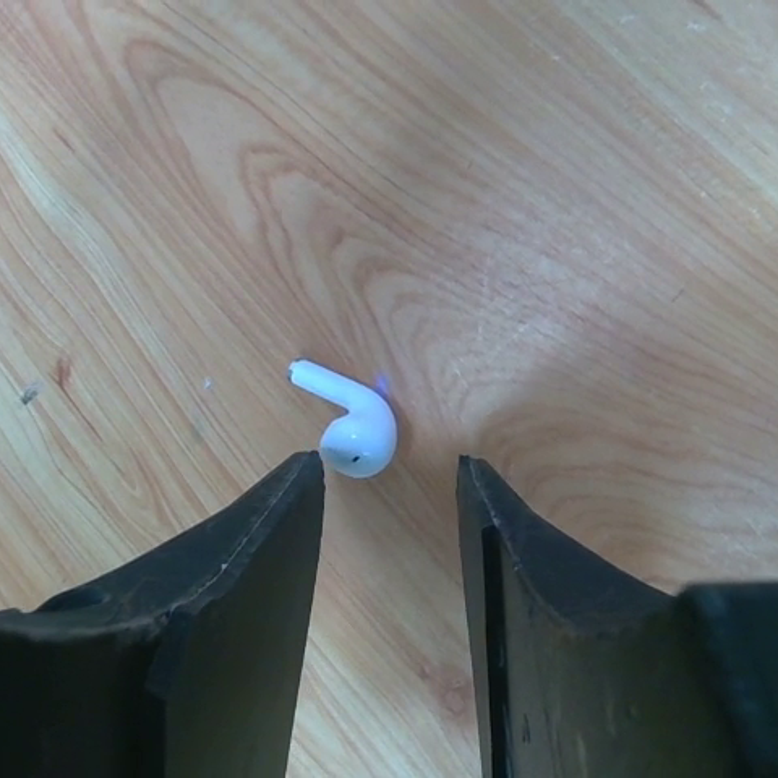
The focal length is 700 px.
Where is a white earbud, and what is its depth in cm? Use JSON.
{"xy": [355, 441], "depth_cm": 15.4}
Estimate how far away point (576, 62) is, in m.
0.137
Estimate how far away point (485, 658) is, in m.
0.112
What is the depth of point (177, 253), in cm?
17.2
